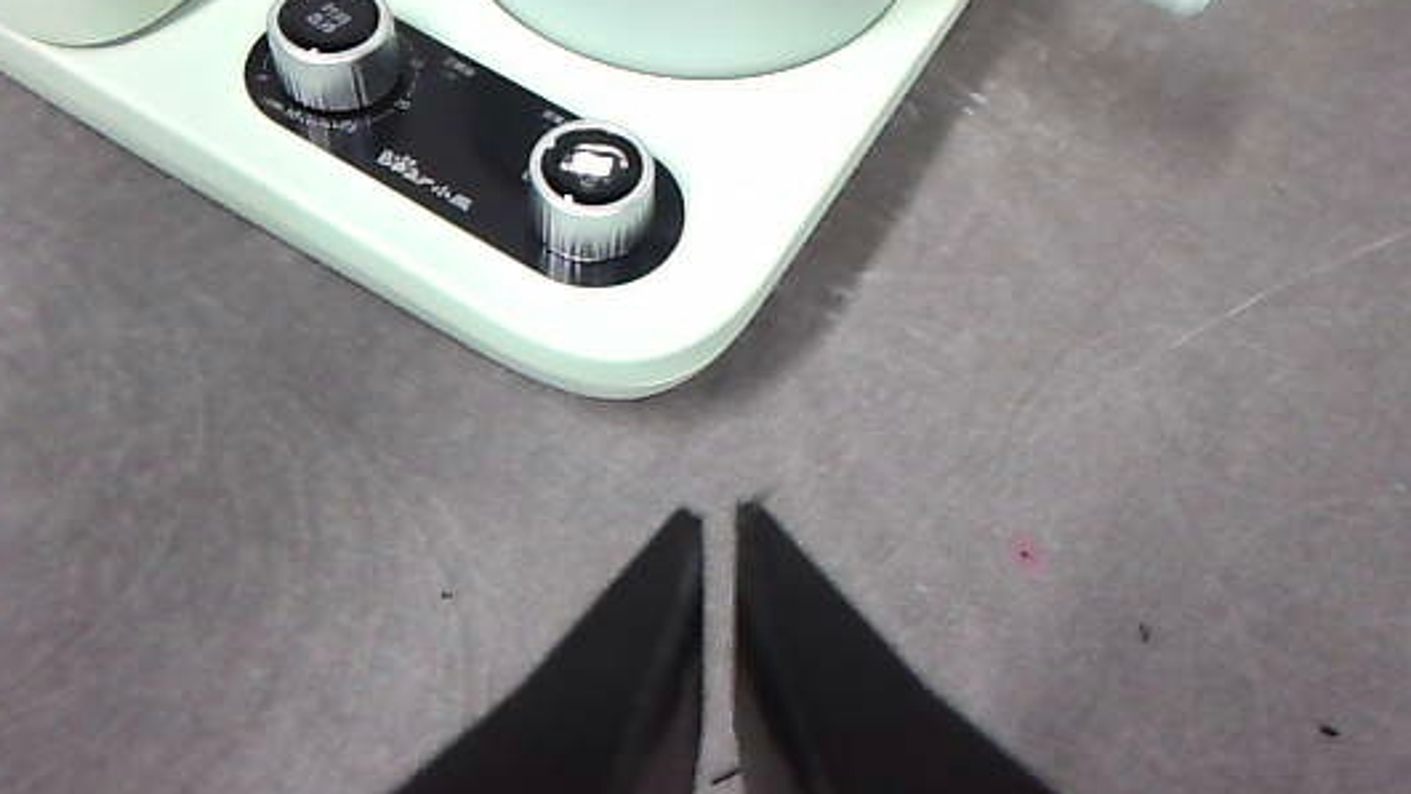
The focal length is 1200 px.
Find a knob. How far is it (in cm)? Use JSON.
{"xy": [328, 30], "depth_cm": 32.7}
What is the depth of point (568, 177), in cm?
31.2
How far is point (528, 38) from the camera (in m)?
0.362
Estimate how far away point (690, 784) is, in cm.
10.9
